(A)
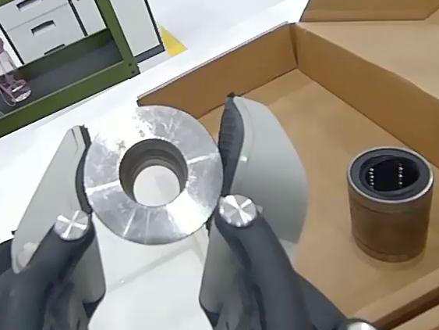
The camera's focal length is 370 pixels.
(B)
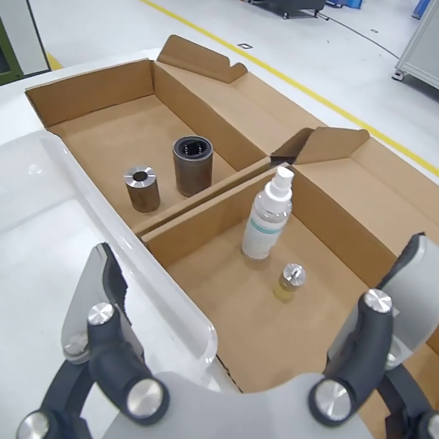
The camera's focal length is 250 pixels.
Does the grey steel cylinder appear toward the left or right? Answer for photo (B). Left
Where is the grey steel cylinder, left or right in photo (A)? Right
